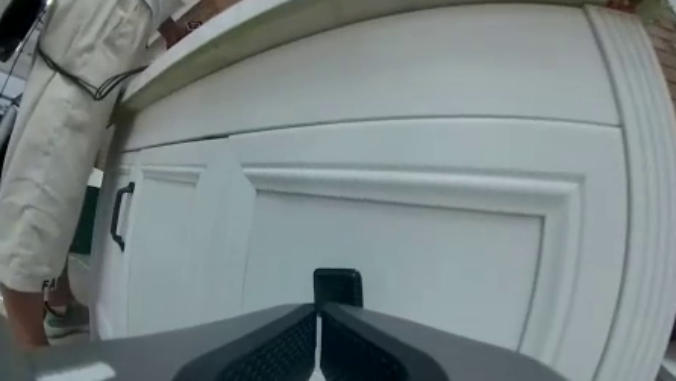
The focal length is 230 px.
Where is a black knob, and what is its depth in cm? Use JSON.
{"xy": [337, 286], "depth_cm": 12.4}
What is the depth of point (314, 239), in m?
0.142
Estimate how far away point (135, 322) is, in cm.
28.3
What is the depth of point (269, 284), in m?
0.155
